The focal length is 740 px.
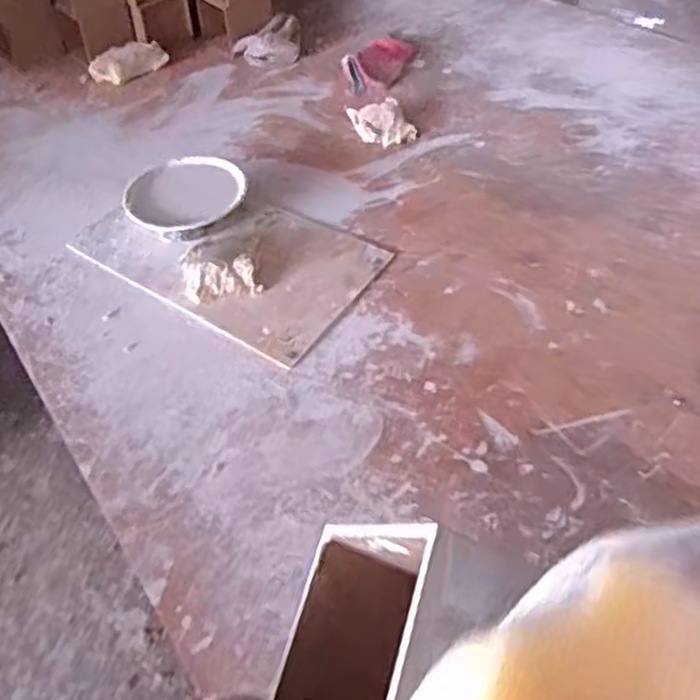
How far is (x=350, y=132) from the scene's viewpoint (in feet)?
3.878

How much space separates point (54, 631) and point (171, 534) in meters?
0.874

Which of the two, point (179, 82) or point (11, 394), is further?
point (11, 394)

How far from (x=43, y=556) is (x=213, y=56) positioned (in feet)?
3.468

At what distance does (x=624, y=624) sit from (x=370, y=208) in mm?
921

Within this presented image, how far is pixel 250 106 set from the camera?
1.258 metres

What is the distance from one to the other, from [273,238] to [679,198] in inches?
22.09

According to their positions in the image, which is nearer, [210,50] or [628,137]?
[628,137]

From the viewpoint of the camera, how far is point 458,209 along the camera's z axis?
1.039m

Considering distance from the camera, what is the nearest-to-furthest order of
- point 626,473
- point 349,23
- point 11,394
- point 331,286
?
point 626,473
point 331,286
point 349,23
point 11,394

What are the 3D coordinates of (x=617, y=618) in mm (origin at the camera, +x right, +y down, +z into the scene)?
(56, 55, 177)

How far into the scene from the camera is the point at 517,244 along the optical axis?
3.228 feet

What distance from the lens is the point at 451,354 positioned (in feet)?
2.838

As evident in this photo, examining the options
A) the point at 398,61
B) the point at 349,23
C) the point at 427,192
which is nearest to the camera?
the point at 427,192

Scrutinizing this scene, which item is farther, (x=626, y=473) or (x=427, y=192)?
(x=427, y=192)

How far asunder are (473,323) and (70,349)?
1.610 ft

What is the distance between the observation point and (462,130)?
1.166m

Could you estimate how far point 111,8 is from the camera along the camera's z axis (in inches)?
52.74

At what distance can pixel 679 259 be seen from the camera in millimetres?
936

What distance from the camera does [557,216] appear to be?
101.7 centimetres

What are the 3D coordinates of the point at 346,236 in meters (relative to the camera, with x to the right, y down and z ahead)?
(-0.006, -0.162, 1.015)

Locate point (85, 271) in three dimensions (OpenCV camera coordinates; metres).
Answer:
(-0.368, -0.112, 0.992)

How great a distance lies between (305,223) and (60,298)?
1.147 ft
